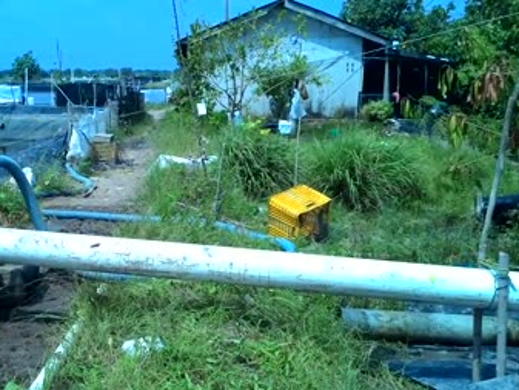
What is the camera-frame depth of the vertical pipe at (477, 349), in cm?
363.3
